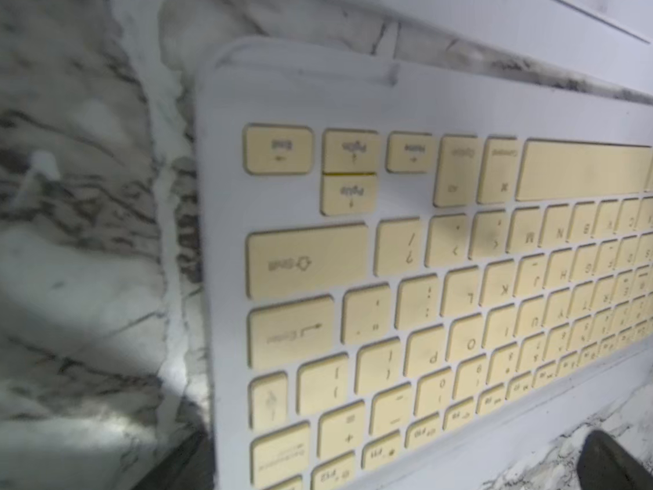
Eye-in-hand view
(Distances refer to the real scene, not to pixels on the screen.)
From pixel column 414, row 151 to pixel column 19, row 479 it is 10.1 cm.
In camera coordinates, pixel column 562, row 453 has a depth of 8.0 cm.
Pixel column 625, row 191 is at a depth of 14.3 cm.
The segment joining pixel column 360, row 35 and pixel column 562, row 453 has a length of 9.6 cm.
